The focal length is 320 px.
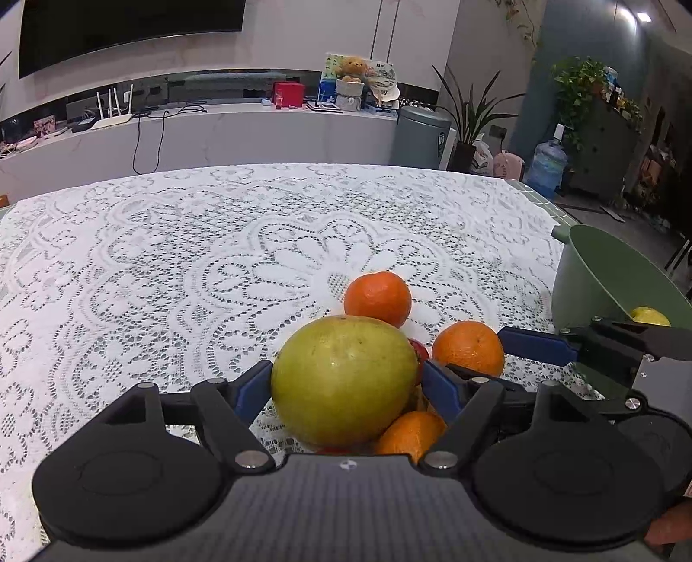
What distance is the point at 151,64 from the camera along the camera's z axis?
1.064 metres

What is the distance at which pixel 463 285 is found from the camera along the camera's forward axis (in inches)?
11.18

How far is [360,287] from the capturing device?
0.205 meters

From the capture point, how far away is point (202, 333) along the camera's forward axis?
199 mm

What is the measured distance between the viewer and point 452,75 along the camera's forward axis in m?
1.611

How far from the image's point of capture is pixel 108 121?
103.7cm

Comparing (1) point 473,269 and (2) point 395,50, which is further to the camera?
(2) point 395,50

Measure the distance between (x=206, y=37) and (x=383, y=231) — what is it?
5.092ft

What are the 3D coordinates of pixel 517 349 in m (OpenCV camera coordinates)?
(0.110, 0.039, 0.188)

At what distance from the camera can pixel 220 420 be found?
0.247ft

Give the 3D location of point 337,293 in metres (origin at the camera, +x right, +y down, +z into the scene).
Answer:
(-0.008, 0.003, 0.249)

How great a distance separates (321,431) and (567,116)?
9.425 feet

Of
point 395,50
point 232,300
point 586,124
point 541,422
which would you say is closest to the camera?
point 541,422

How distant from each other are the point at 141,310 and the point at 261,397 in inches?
5.68

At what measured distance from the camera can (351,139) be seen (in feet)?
4.837

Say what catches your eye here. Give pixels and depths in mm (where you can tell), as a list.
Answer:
- white lace tablecloth (173, 281)
- large green-yellow fruit (344, 381): 121 mm

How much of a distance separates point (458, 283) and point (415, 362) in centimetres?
16.8

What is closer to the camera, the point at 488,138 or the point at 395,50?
the point at 395,50
